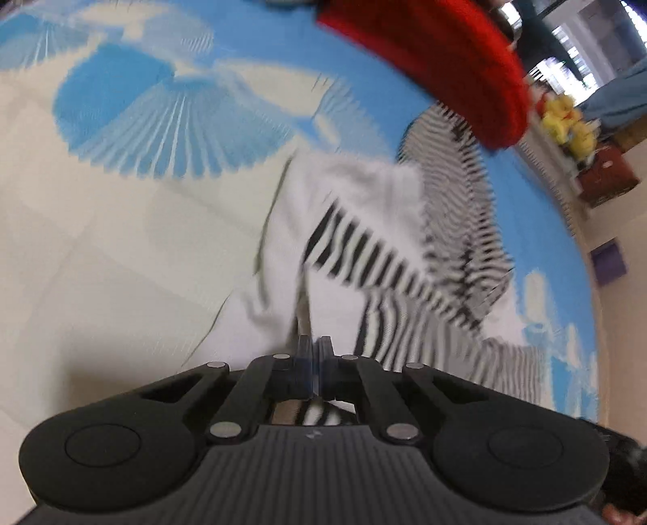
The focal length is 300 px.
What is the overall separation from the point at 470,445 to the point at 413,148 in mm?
447

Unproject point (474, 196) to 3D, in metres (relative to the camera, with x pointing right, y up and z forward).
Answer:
(0.259, 0.122, 0.443)

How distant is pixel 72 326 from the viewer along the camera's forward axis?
0.469 feet

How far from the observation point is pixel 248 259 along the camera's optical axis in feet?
0.744

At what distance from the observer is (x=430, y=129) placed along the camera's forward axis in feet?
1.464

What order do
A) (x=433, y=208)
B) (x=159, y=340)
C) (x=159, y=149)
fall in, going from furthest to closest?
(x=433, y=208) → (x=159, y=149) → (x=159, y=340)

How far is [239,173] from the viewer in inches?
9.86

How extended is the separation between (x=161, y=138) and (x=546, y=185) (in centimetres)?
141.7

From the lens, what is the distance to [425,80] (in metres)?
0.568

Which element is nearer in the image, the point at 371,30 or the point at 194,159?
the point at 194,159

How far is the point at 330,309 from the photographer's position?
244mm

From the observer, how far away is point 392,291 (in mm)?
287

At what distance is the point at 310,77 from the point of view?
362 mm

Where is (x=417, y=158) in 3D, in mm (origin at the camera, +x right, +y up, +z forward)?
(147, 164, 409)

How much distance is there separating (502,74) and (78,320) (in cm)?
78.5

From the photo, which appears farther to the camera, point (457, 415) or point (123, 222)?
point (123, 222)

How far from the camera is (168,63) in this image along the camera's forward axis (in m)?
0.252

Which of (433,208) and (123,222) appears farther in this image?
(433,208)

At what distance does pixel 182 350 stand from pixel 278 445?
5.82 inches

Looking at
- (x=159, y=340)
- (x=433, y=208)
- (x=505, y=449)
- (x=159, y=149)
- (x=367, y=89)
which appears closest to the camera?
(x=505, y=449)

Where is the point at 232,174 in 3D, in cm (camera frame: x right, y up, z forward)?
(-7.4, 8.2, 24.6)

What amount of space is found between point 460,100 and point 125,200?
71.2 centimetres

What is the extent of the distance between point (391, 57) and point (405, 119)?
225mm
